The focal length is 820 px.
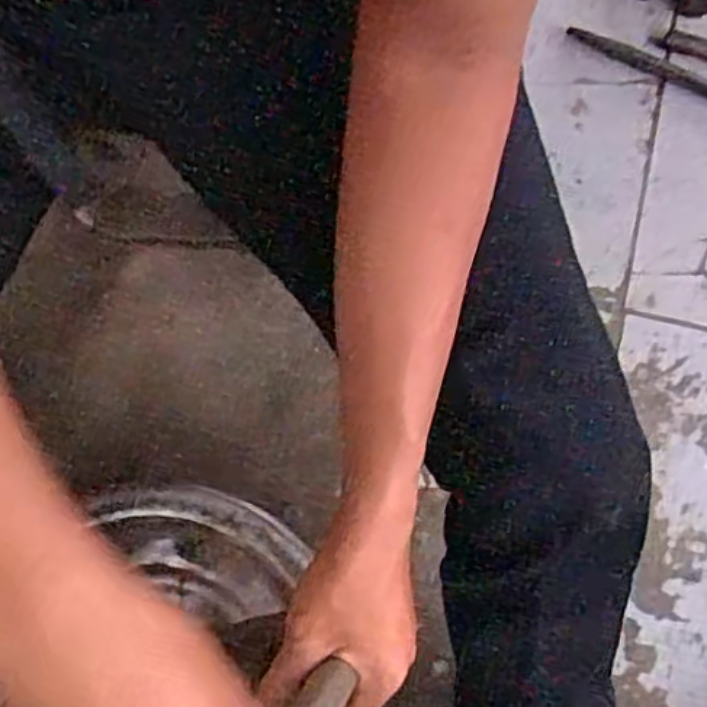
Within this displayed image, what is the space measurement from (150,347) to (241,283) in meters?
0.114

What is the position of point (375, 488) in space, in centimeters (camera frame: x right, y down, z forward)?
(1.1, 7.0, 41.9)

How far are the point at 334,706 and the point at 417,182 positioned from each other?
10.07 inches

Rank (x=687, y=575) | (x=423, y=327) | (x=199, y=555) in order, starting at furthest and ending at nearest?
(x=687, y=575) > (x=199, y=555) > (x=423, y=327)

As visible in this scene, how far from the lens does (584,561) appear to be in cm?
51.2

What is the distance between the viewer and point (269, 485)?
79.5cm

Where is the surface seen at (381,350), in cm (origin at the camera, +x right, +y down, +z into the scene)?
(1.4, -0.1, 41.2)

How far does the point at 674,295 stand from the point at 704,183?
0.120 m

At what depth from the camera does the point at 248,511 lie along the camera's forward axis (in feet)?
2.024

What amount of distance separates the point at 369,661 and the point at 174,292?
1.682ft

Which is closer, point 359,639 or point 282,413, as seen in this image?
point 359,639

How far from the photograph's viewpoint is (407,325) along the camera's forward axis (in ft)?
1.330

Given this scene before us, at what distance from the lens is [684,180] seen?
84.6 cm

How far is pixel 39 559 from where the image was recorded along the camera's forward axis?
0.246m

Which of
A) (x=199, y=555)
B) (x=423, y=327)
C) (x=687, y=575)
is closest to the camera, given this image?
(x=423, y=327)

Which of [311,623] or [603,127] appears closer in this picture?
[311,623]

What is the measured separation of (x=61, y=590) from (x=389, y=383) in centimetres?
20.8

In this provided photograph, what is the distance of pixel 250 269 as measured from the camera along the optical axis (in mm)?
849

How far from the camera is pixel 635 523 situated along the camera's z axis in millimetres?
483

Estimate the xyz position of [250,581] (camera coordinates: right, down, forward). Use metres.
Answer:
(-0.077, 0.169, 0.598)

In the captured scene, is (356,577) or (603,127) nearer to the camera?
(356,577)

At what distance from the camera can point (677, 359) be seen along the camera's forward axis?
81.7cm

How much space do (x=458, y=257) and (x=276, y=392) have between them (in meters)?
0.455
